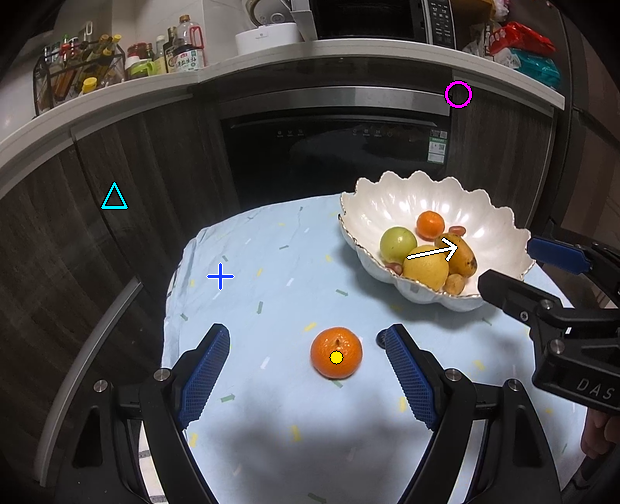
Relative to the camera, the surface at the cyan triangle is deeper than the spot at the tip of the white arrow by 8.7 cm.
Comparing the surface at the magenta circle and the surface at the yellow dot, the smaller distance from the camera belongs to the surface at the yellow dot.
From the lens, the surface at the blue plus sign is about 31.2 cm away.
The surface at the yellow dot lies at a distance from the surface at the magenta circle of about 57.4 cm.
